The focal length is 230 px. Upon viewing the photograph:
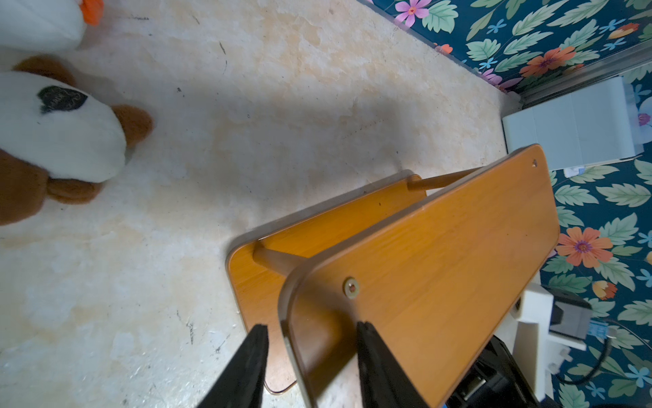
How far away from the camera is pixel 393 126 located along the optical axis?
343 millimetres

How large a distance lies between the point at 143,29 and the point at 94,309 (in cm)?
21.5

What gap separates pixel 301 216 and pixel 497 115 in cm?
56.9

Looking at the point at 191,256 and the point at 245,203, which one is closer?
the point at 191,256

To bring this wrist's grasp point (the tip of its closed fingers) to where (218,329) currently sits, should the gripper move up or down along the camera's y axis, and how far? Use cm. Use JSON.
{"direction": "down", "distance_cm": 5.2}

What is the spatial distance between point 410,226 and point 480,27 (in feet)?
1.713

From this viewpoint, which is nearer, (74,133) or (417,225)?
(417,225)

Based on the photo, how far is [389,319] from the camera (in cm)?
10.3

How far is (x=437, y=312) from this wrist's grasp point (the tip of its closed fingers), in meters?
0.070

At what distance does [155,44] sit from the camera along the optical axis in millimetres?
199

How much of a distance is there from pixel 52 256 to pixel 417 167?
0.412m

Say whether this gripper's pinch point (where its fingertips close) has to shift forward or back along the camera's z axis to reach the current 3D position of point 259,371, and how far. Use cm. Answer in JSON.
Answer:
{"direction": "back", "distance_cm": 1.9}

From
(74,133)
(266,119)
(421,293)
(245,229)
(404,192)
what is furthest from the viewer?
(404,192)

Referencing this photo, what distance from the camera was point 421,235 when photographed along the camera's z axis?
119mm

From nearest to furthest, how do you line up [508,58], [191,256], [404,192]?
1. [191,256]
2. [404,192]
3. [508,58]

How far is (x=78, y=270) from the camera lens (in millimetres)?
161

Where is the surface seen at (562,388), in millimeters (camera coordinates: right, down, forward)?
(617, 427, 566)

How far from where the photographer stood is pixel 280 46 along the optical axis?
260 millimetres

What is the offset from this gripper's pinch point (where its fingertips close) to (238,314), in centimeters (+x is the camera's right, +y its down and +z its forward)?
(-7.1, 4.4, 11.6)

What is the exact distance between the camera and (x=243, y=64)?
0.237 m

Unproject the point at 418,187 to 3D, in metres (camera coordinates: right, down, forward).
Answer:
(0.144, -0.023, 0.319)

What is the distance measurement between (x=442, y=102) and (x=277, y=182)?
0.362m

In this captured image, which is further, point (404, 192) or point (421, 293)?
point (404, 192)

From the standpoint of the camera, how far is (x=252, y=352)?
7.6cm

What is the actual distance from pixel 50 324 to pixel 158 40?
219 mm

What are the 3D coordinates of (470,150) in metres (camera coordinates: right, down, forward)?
(0.310, -0.102, 0.454)

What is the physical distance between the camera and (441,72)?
1.400ft
